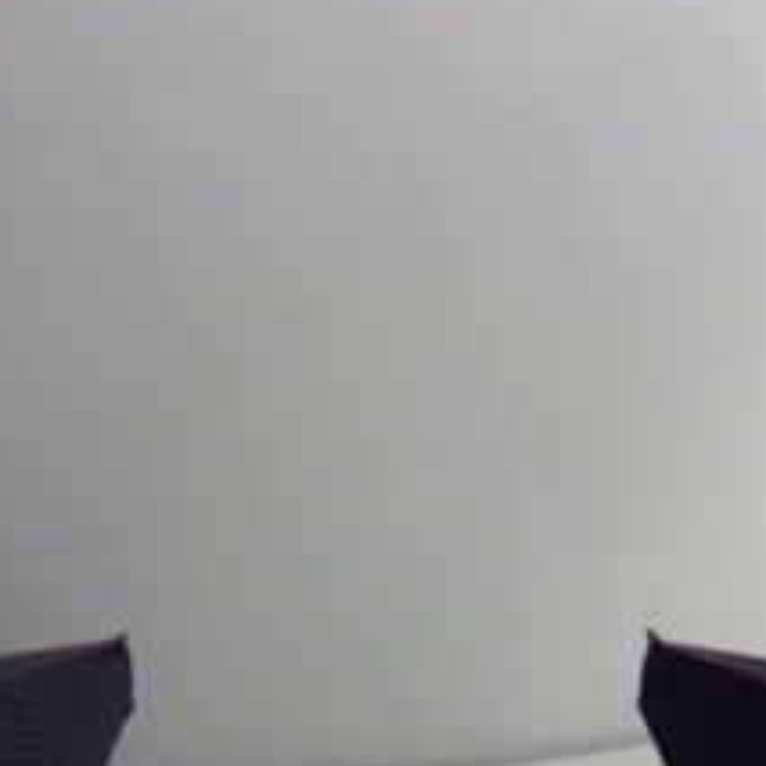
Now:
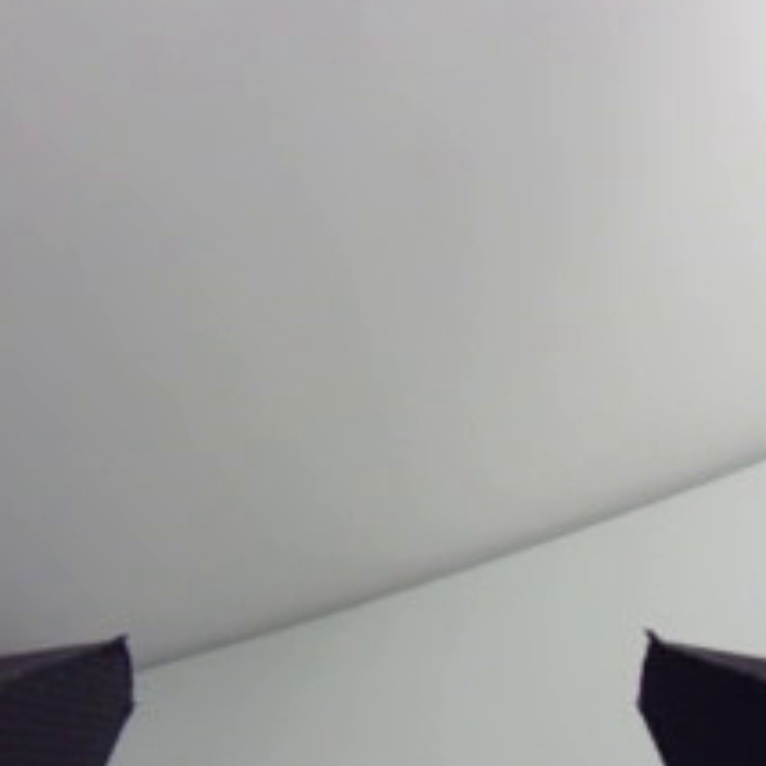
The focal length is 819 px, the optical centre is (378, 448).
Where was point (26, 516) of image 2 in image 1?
[112, 617]
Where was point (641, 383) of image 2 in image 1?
[734, 602]
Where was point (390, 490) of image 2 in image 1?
[472, 668]
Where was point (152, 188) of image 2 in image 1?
[298, 331]
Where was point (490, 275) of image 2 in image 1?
[608, 476]
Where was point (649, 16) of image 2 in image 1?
out of view
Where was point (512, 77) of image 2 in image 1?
[660, 283]
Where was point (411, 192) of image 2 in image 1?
[546, 383]
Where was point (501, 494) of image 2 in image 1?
[579, 690]
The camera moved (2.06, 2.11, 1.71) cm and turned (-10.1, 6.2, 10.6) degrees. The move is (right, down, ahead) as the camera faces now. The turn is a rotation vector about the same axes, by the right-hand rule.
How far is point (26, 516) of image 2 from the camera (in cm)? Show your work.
In image 1: (112, 617)
Lens distortion: too large to triangulate
Estimated depth ≈ 77.1 cm
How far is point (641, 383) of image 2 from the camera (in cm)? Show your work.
In image 1: (734, 602)
Lens distortion: too large to triangulate
Estimated depth ≈ 77.3 cm
